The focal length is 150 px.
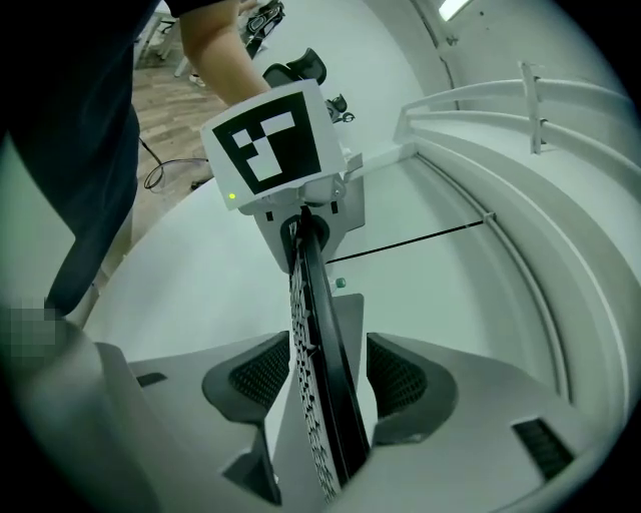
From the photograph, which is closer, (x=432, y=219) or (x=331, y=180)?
(x=331, y=180)

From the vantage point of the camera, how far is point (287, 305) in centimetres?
55.6

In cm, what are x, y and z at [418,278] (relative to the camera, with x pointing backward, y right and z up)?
(-72.1, 51.5, -10.2)

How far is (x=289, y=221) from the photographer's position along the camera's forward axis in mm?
157

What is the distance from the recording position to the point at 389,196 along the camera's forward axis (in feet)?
4.52

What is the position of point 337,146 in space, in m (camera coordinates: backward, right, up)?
(-0.089, 0.011, 0.076)

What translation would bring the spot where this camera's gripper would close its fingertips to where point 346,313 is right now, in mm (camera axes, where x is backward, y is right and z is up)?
(-395, 94, -134)

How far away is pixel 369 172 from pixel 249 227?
2.24 m

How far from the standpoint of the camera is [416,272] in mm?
750

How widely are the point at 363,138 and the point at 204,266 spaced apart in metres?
2.91

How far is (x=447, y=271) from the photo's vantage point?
643 millimetres

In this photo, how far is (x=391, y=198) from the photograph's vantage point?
4.381 ft

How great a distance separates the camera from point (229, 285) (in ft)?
1.29

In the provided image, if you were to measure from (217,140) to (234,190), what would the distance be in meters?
0.04

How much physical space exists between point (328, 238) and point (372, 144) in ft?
9.55

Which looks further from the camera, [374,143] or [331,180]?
[374,143]

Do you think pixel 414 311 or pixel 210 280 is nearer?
pixel 210 280

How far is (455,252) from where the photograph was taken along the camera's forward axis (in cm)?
66.9

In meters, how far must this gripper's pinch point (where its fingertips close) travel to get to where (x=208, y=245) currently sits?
0.40

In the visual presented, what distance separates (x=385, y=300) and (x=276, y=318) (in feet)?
1.81

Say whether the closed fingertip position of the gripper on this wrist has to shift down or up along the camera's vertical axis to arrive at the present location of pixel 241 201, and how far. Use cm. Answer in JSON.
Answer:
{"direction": "up", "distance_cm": 9.5}

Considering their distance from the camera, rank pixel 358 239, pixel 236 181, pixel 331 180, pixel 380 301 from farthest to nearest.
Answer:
pixel 358 239, pixel 380 301, pixel 331 180, pixel 236 181

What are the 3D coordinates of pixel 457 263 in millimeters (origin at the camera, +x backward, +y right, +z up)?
(-629, 705, -22)

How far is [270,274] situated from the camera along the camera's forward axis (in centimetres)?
52.9

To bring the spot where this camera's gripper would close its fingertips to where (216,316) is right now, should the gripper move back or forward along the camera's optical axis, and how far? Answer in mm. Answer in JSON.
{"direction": "forward", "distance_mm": 230}

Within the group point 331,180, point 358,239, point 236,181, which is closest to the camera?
point 236,181

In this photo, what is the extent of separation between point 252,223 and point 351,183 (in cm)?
101.5
